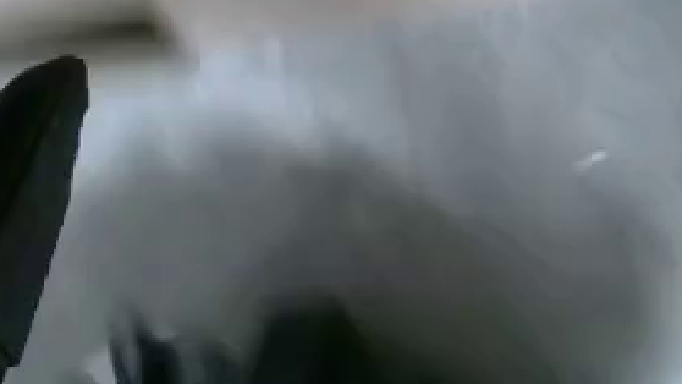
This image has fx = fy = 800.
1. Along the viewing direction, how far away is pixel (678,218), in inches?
Around 24.2 in
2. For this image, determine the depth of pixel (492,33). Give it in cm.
Around 62.0 cm
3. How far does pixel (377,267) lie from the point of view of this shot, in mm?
Around 677 mm
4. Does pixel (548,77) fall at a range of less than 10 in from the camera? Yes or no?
No
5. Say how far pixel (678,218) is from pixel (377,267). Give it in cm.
Around 23.9 cm
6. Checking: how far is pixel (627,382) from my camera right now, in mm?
Around 648 mm
